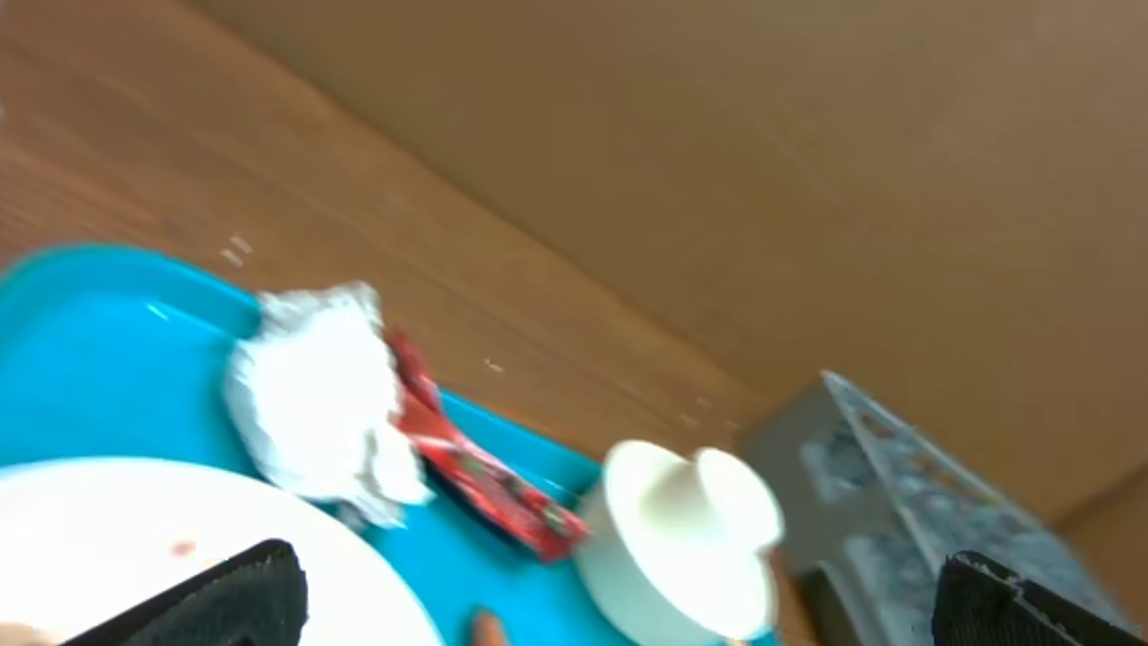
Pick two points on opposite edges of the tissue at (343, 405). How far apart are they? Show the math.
Real size ~ 6.8 cm
Endpoints: (239, 433), (403, 389)
Size in pixels = sqrt((403 - 239)**2 + (433 - 389)**2) = 170 px
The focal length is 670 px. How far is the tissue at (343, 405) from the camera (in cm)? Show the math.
Distance from the camera = focal length * real size / size in pixels = 670 * 6.8 / 170 = 26.8 cm
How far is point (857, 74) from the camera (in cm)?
56.5
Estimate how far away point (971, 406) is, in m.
0.824
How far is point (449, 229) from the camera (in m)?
0.524
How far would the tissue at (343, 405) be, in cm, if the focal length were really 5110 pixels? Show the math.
Distance from the camera = focal length * real size / size in pixels = 5110 * 6.8 / 170 = 204.4 cm
